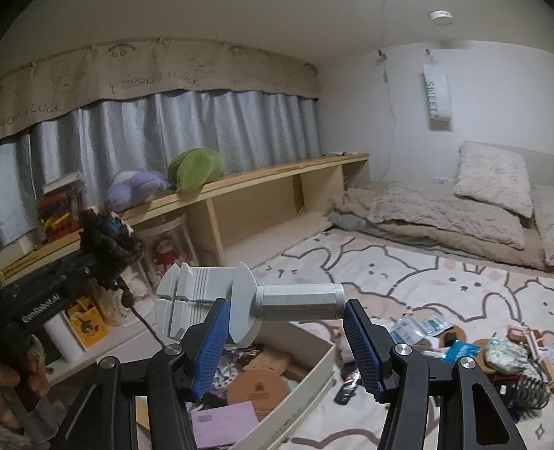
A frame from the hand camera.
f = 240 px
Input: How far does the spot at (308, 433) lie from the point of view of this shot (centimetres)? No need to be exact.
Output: Approximately 24 centimetres.
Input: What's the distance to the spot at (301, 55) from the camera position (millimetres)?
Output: Approximately 1111 millimetres.
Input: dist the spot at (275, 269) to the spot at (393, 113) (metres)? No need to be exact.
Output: Approximately 1.05 metres.
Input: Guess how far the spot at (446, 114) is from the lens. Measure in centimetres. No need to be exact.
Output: Approximately 80 centimetres.
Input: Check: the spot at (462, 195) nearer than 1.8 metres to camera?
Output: Yes.
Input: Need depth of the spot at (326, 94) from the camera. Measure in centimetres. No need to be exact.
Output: Approximately 130 centimetres.
